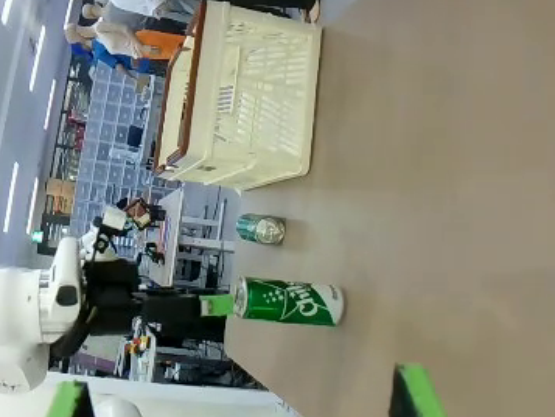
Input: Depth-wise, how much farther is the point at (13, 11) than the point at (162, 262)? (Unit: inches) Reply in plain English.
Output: Approximately 46.2 inches.
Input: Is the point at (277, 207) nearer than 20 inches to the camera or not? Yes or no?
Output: No.
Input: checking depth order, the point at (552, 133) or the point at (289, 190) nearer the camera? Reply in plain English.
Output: The point at (552, 133) is nearer.
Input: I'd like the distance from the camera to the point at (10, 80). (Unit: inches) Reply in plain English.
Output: Estimated at 194.0 inches.
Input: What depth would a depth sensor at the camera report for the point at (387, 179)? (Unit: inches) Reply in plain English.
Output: That's 25.7 inches.
